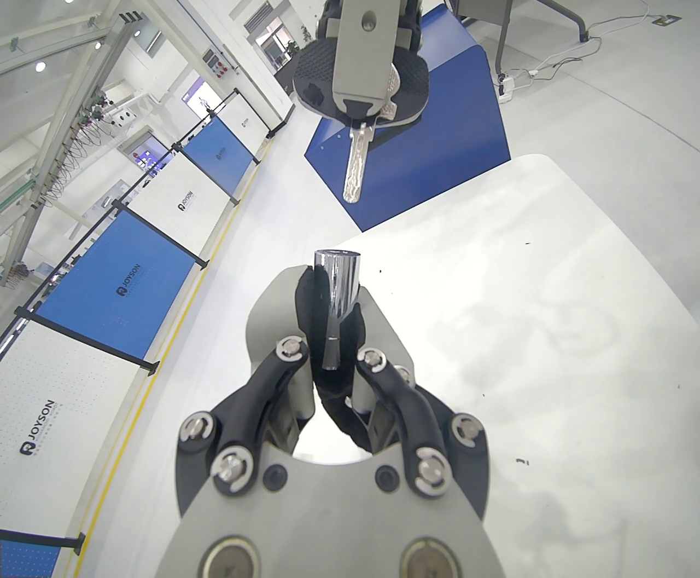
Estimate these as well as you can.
Which would the camera see as farther away: the chrome cylinder @ (336, 291) or the point at (311, 238)?
A) the chrome cylinder @ (336, 291)
B) the point at (311, 238)
B)
Quick one: how much further out is the point at (264, 73) than the silver key @ (356, 169)?
A) 2.42 meters
B) 4.93 meters
B)
how far away is the point at (131, 487) from the camera in this shot
A) 0.76 meters
B) 1.76 meters
C) 2.66 meters
D) 1.16 meters
B)
Give me the depth of the point at (424, 160).
A) 0.58 meters
B) 0.17 meters
C) 0.31 meters
D) 0.09 meters
A)
Is the point at (212, 341) or the point at (179, 283) the nearer one?
A) the point at (179, 283)
B) the point at (212, 341)
B)
Estimate depth: the point at (88, 400).
A) 3.84 meters
B) 2.32 meters
C) 1.41 meters
B)
So how far is the point at (311, 238) from the point at (179, 283)?
A) 0.46 meters
B) 2.06 meters
C) 0.98 meters
B)
